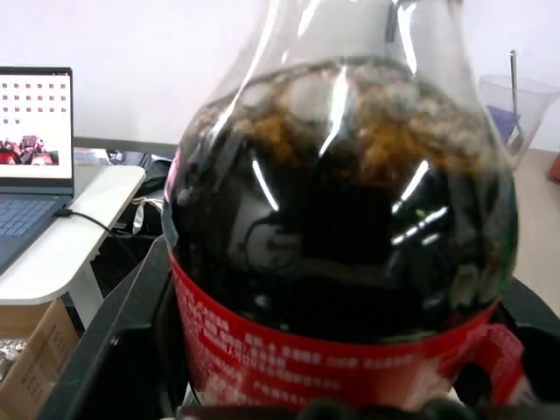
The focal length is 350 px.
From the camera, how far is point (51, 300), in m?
0.49 meters
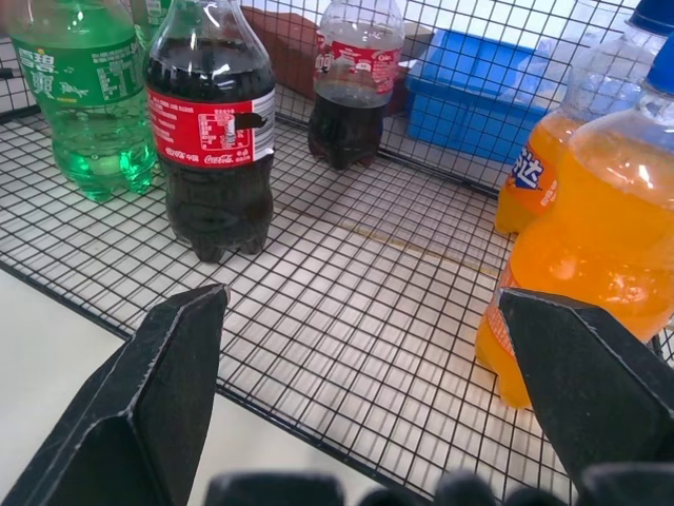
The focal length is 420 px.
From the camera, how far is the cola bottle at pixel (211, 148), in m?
0.21 meters
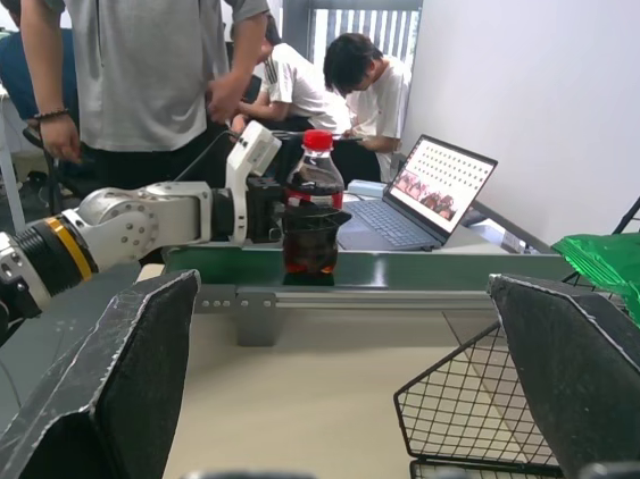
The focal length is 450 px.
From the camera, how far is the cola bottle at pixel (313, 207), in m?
0.46 meters
